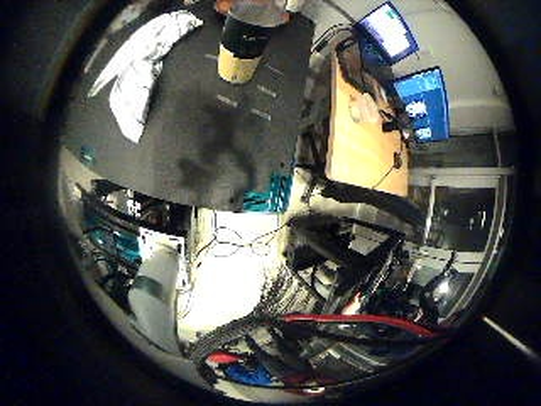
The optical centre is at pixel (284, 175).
The black worktop near (254, 126) lies at roughly 25.5 cm from the camera.
The wooden desk near (364, 144) lies at roughly 49.4 cm from the camera.
The surface at (347, 225) lies at roughly 140.6 cm from the camera.
